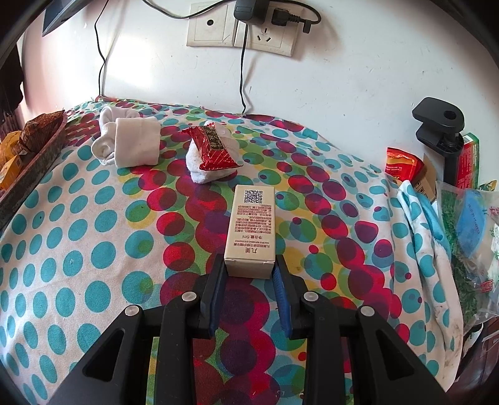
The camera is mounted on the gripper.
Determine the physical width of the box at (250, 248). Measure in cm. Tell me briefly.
Around 2.8 centimetres across.
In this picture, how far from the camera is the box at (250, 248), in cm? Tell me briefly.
Looks like 10.8 centimetres.
